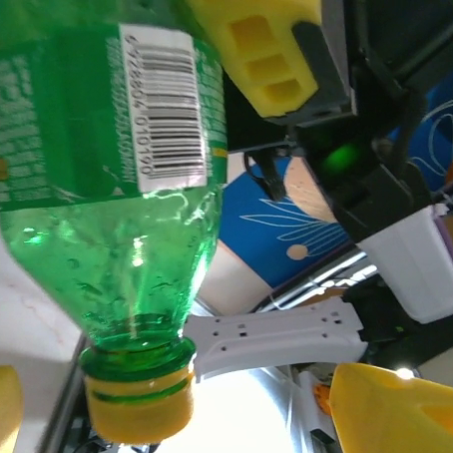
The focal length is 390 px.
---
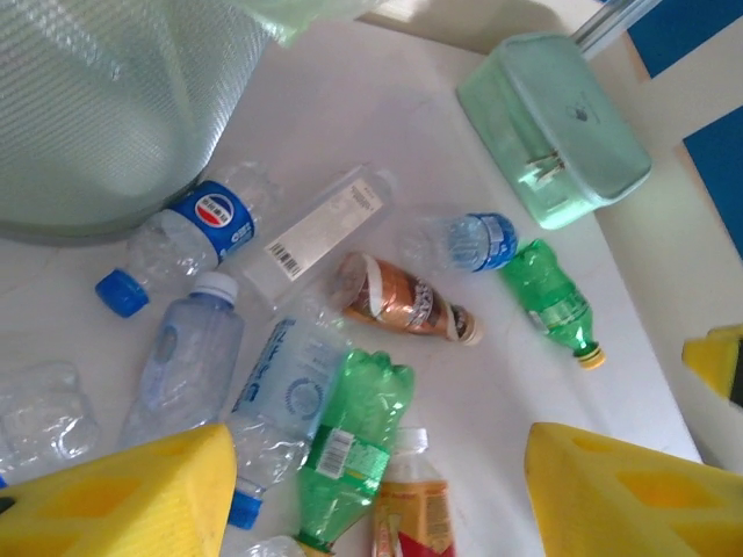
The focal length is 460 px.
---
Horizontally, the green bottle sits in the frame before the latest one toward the left.
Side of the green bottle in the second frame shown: right.
